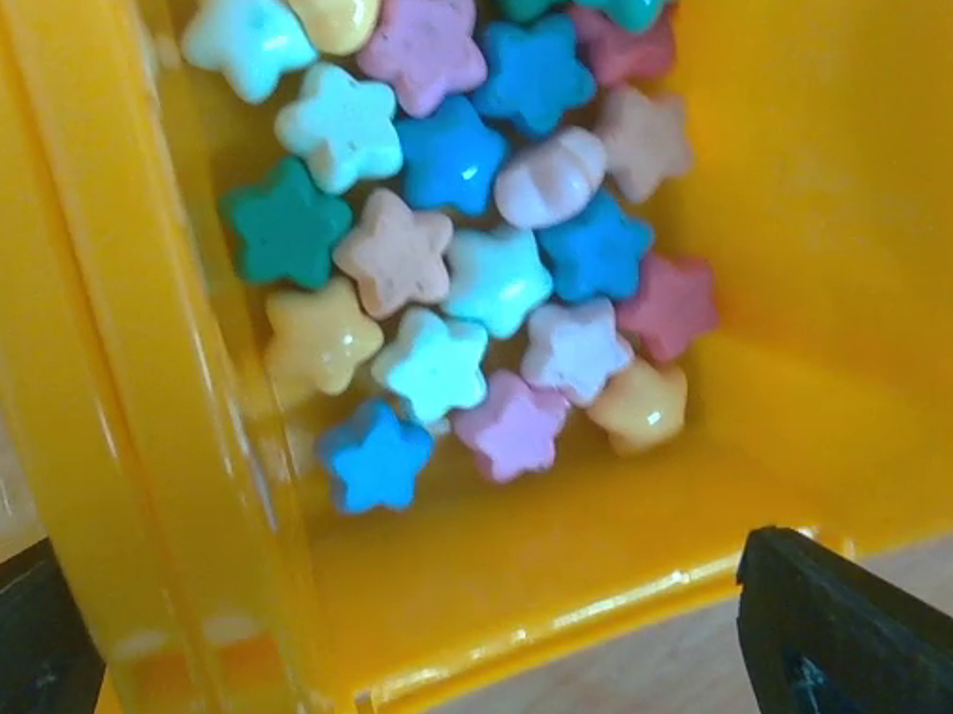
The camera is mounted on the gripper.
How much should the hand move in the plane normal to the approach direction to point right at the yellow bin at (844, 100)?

In the gripper's frame, pointing the fingers straight at the yellow bin at (844, 100) calls for a shift of 2.7 in to the right and 2.0 in up.

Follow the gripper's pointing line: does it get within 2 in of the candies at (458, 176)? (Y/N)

Y

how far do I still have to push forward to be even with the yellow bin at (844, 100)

The along-axis distance from the fingertips to the yellow bin at (844, 100) works out to 2.1 in.

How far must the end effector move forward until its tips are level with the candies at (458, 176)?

In the gripper's forward direction, the gap from the tips to the candies at (458, 176) measures 2.5 in.

